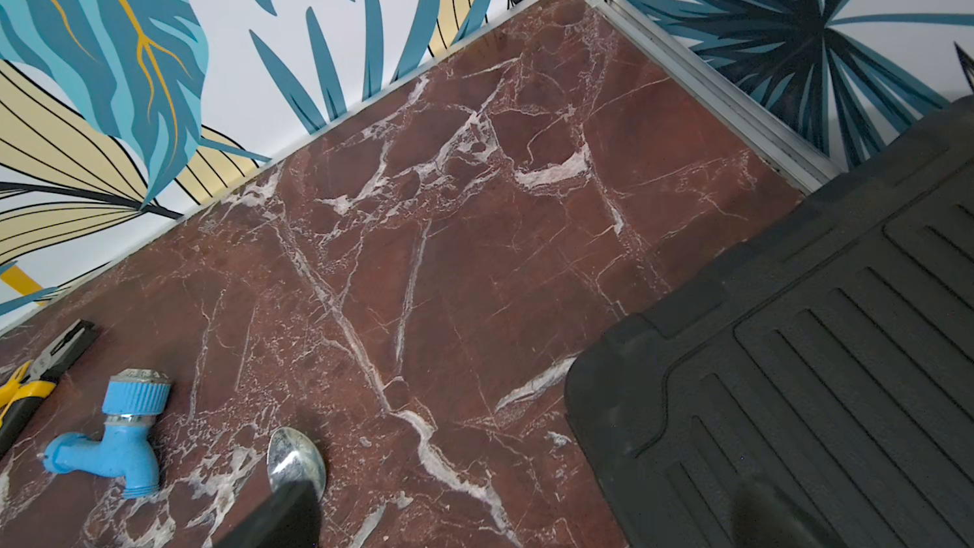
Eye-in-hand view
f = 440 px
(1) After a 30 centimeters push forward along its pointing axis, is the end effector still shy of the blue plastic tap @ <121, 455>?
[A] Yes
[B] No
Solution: B
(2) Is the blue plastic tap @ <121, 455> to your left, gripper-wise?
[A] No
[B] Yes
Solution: B
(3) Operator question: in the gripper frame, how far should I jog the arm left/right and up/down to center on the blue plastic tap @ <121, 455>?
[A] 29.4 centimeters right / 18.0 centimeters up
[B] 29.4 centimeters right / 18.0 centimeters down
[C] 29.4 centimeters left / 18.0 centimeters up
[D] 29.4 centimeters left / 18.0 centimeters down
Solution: D
